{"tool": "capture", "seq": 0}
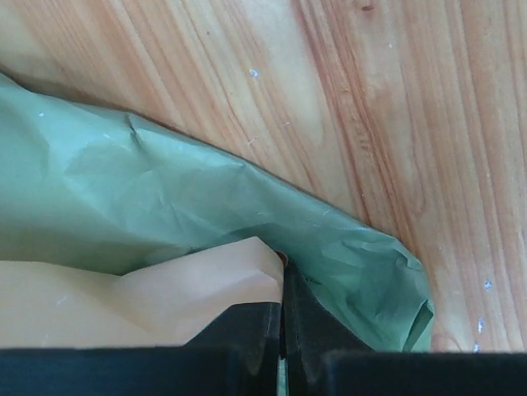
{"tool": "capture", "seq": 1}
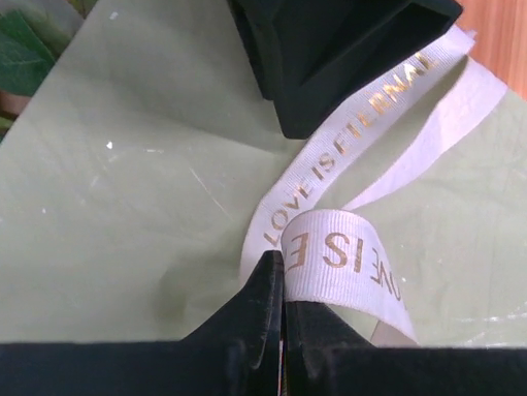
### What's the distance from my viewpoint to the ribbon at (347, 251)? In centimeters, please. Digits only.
11

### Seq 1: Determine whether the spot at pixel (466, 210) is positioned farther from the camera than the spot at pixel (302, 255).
Yep.

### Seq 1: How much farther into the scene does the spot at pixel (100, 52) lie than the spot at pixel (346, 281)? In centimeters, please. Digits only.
7

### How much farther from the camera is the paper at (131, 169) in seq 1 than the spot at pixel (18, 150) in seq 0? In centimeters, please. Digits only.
3

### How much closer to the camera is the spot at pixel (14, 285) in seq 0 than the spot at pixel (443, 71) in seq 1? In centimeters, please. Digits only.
5

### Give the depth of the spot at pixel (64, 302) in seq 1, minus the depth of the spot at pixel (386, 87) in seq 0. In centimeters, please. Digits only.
8

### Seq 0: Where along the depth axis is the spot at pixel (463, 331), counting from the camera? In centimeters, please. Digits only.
13

